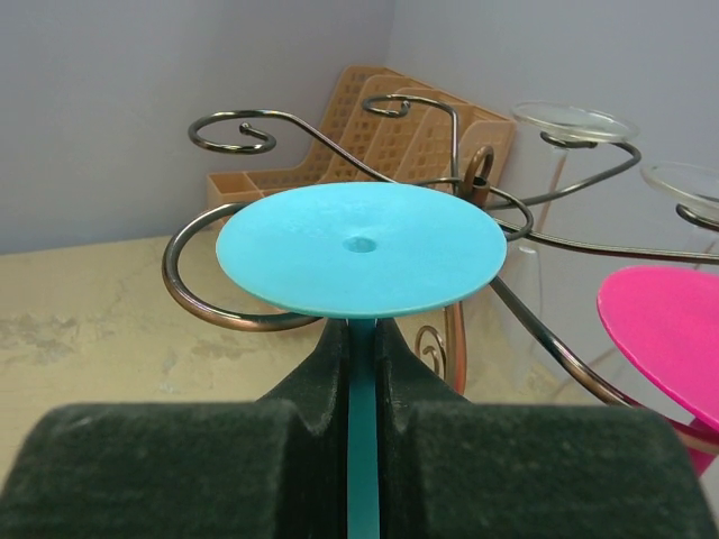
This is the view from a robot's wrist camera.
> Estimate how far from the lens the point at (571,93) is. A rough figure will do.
522 mm
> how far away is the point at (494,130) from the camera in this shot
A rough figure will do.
574 mm
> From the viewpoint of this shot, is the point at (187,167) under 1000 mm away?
Yes
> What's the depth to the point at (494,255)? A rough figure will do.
107 mm
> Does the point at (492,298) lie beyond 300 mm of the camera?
Yes
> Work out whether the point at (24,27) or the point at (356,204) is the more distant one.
The point at (24,27)
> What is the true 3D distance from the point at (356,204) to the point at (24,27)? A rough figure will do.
641 mm
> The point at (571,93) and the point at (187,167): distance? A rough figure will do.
580 mm
